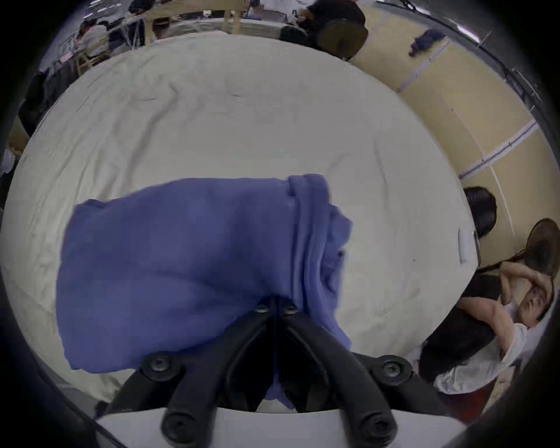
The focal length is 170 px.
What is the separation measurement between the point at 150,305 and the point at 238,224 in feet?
0.286

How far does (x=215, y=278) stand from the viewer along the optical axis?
0.102m

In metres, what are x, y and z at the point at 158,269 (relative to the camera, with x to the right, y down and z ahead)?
(-0.084, 0.030, 0.092)

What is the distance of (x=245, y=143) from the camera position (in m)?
0.162

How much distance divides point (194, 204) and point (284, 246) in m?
0.067

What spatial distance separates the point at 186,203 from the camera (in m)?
0.103

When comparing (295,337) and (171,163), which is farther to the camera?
(171,163)

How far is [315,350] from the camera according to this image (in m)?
0.054

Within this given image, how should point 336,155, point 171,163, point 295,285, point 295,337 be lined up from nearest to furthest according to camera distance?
point 295,337 < point 295,285 < point 171,163 < point 336,155

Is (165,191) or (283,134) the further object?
(283,134)

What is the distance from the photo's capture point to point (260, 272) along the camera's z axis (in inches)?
3.95

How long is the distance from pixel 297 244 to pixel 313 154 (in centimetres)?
13.0

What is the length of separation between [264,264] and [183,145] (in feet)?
0.480

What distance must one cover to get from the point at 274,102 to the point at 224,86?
8.6cm

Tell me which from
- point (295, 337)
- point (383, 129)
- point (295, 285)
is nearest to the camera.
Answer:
point (295, 337)

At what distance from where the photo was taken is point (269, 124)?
0.181 metres

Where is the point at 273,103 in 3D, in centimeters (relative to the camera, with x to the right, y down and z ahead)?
(-1.0, -17.5, 19.8)

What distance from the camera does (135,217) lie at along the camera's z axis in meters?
0.092

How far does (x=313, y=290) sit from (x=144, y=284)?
11.6cm

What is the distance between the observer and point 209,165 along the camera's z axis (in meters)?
0.144

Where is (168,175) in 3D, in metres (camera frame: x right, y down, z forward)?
(-0.105, -0.047, 0.130)

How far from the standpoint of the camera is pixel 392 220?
0.194m

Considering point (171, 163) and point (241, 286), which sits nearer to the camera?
point (241, 286)
